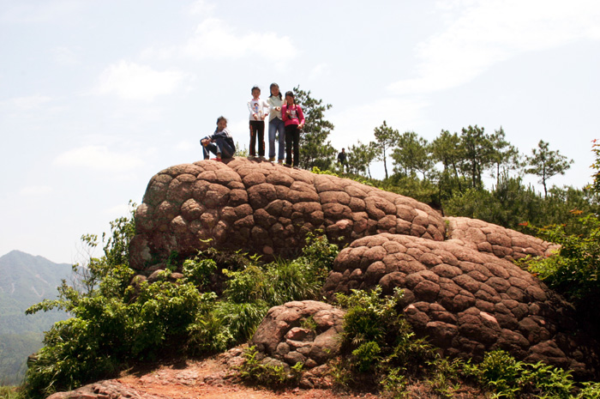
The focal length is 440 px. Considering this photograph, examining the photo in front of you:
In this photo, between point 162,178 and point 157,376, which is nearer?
point 157,376

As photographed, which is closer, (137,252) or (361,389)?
(361,389)

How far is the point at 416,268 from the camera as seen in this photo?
632cm

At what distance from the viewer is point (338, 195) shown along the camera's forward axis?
884 centimetres

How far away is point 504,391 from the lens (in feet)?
16.7

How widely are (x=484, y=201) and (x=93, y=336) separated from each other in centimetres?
1342

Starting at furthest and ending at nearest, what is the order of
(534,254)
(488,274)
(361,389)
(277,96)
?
(277,96)
(534,254)
(488,274)
(361,389)

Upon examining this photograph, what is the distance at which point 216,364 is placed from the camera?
620cm

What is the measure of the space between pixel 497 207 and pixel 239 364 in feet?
38.6

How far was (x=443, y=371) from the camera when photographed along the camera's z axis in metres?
5.42

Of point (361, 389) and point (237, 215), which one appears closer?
point (361, 389)

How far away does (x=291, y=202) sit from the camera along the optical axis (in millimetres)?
8555

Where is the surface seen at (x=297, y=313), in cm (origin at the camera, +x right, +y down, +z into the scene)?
(-4, 164, 625)

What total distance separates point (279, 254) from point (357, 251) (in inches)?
72.6

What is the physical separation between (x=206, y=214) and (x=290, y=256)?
5.79 ft

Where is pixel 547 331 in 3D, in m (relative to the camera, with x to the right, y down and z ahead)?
(3.27, 1.75, 5.76)

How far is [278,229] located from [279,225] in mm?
89

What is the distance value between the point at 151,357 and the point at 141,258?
7.65ft

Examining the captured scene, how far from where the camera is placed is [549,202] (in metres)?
16.2

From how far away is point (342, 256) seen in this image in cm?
712

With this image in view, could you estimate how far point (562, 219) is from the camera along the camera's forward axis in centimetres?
1488

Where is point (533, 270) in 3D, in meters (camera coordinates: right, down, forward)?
(3.53, 1.07, 6.57)

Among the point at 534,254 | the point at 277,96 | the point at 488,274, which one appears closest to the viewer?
the point at 488,274
